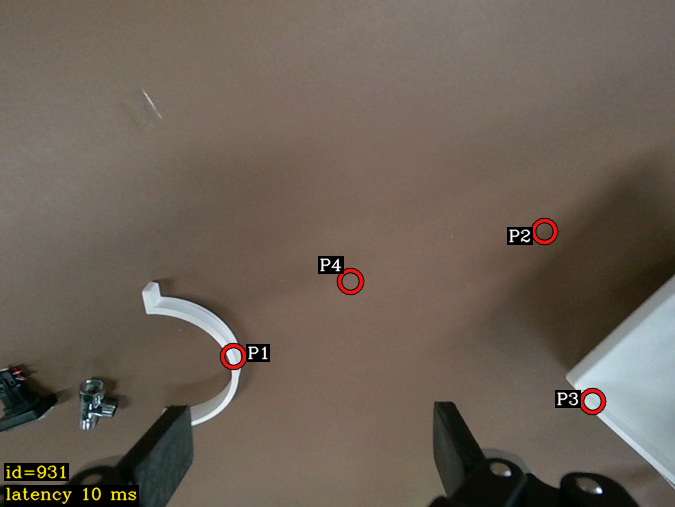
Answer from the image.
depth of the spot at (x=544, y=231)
I'd say 42.7 cm.
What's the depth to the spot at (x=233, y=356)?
Somewhere near 43.8 cm.
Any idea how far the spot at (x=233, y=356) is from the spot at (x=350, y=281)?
Close to 14.9 cm.
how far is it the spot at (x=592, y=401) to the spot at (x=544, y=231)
~20.9 cm
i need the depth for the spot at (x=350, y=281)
About 43.2 cm.
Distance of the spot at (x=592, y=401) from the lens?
Maybe 46.4 cm.
